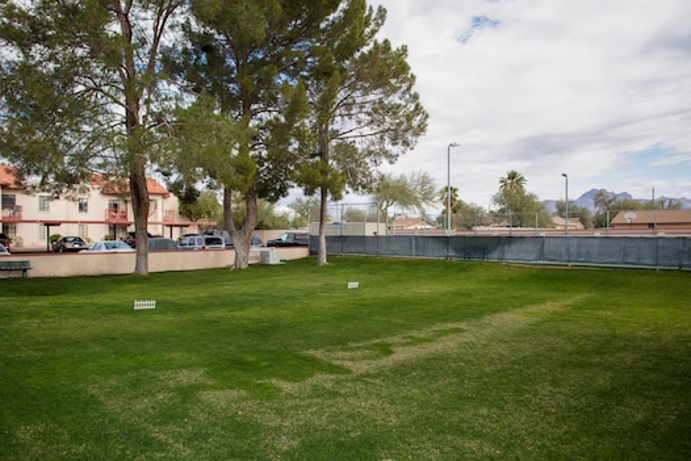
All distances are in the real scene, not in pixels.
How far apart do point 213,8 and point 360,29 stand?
850cm

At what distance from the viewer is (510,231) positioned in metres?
27.6

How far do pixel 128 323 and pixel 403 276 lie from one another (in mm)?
14581

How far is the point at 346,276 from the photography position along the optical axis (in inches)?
869

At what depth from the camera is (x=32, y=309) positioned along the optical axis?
36.6 feet

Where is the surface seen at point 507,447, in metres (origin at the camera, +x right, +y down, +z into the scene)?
(1.48, 1.99, 4.52)

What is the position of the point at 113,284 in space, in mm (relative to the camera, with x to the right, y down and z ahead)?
(-8527, 1983, 17660)

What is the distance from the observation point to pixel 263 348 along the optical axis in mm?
8169

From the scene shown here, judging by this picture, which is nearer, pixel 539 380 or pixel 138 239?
pixel 539 380

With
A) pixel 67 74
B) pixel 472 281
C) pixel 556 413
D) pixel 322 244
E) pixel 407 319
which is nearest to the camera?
pixel 556 413

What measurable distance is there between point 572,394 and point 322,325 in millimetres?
5370

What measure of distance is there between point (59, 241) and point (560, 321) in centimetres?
3705

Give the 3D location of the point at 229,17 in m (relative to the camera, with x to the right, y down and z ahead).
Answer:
(-4.69, -8.53, 19.79)

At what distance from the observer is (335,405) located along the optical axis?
5.51 meters

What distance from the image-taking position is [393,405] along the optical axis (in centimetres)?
555

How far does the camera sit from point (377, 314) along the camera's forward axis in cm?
1179

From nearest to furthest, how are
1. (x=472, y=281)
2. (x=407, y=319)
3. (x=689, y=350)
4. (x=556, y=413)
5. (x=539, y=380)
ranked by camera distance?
(x=556, y=413), (x=539, y=380), (x=689, y=350), (x=407, y=319), (x=472, y=281)

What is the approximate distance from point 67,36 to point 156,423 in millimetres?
15507

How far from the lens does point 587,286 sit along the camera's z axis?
18497 mm

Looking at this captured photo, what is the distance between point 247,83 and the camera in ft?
72.5

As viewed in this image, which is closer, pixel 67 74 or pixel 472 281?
pixel 67 74

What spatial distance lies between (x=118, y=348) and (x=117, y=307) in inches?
181

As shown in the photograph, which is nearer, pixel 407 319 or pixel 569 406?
pixel 569 406
